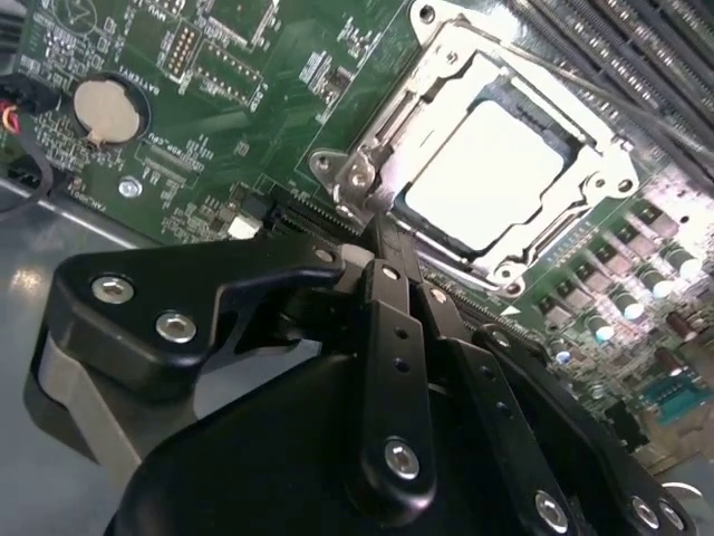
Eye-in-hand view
Q: What is the distance between the round coin battery at column 109, row 109 and pixel column 97, row 199, measured point to point? Answer in cm. Roughly is fine. Answer in JSON.
A: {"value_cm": 4}
Q: What is the distance between pixel column 88, row 113 and the cpu at column 485, row 172, measured point to point? Answer in cm. Roughly is fine. Answer in JSON.
A: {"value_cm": 13}
Q: What is the distance between pixel column 515, row 264 and pixel column 147, row 359, measured point to point? Answer in cm. Roughly is fine. Answer in JSON.
A: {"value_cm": 14}
Q: What is the distance between pixel column 90, row 429 and pixel column 356, row 254, measured point to point? Answer in cm. Roughly is fine. Answer in JSON.
A: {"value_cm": 8}
Q: please estimate depth for pixel column 23, row 65
Answer in cm. Roughly is fine. Answer in JSON.
A: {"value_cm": 14}
Q: I'd like the distance from the camera to the cpu at column 485, row 172. Answer in cm. Roughly is fine. Answer in JSON.
A: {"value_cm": 15}
